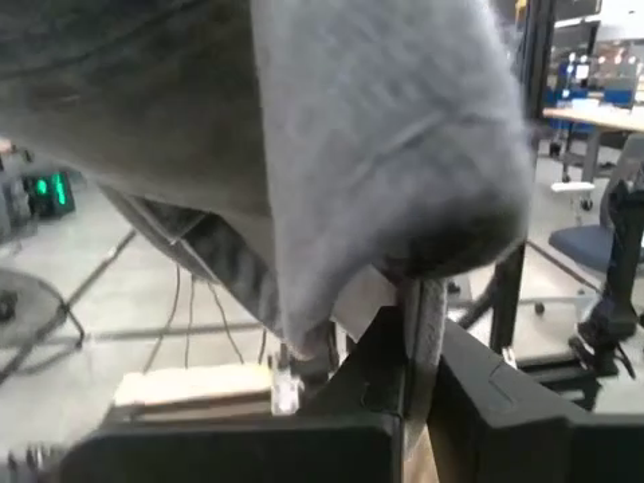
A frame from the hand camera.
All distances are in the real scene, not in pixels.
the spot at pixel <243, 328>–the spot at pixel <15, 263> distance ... 8.1 feet
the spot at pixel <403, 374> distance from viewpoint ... 0.2 feet
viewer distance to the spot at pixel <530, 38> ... 2.0 feet
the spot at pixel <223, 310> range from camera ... 9.9 feet
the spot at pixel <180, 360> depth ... 8.3 feet
